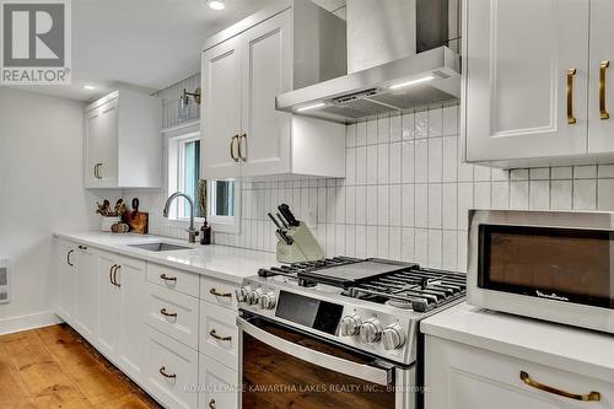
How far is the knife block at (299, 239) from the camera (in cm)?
202.0
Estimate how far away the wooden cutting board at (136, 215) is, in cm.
388.9
